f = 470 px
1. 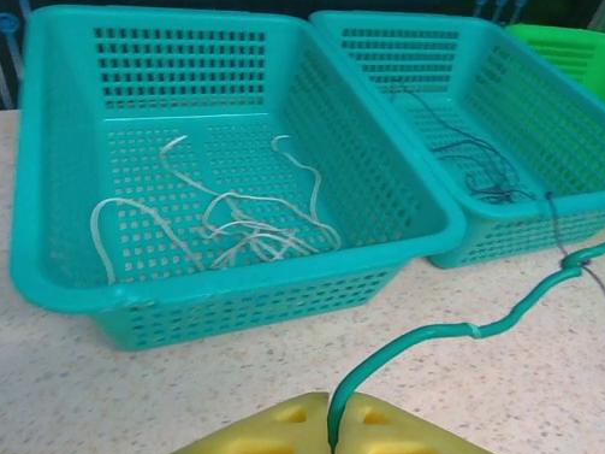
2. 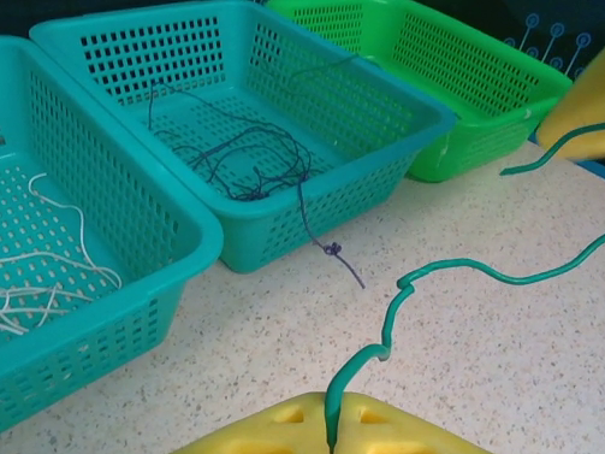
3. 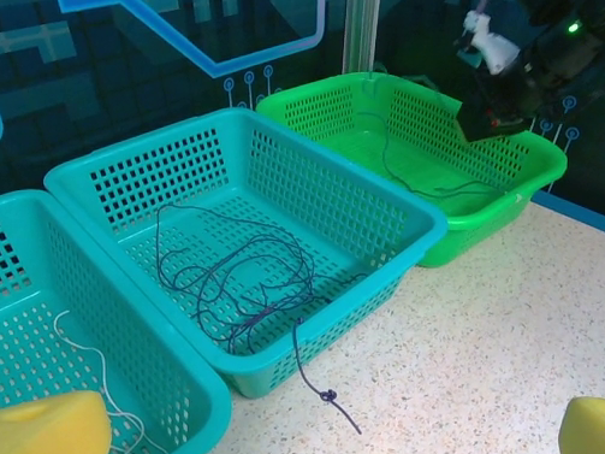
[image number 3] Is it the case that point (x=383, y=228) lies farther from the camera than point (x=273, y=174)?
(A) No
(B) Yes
(A)
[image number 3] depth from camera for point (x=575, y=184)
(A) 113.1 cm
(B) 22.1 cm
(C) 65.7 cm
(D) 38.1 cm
(C)
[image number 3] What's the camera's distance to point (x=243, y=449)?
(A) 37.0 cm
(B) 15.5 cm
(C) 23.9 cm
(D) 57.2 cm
(A)
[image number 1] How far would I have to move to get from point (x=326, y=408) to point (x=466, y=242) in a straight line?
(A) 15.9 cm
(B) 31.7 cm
(B)
